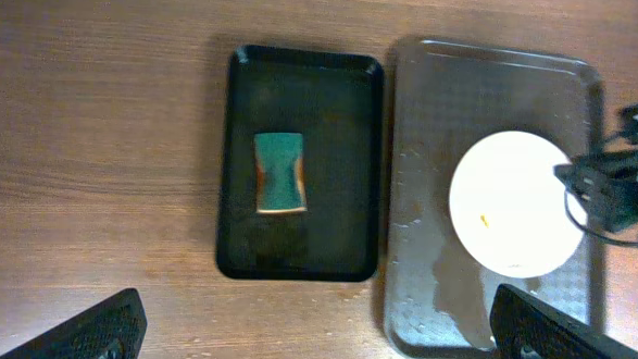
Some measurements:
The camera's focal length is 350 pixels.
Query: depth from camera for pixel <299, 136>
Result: 42.5 centimeters.
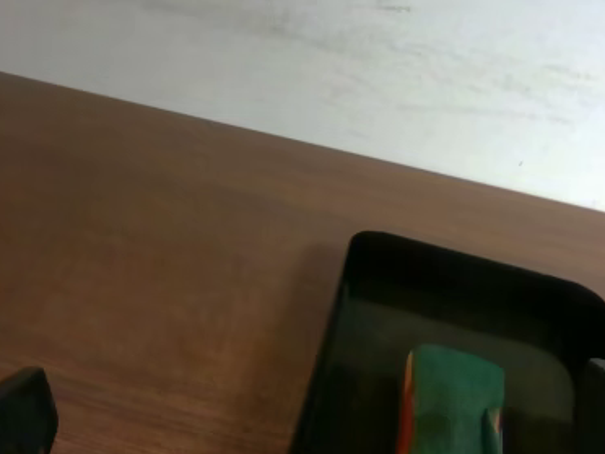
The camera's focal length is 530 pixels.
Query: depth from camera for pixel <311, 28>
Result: 57.7 centimeters.
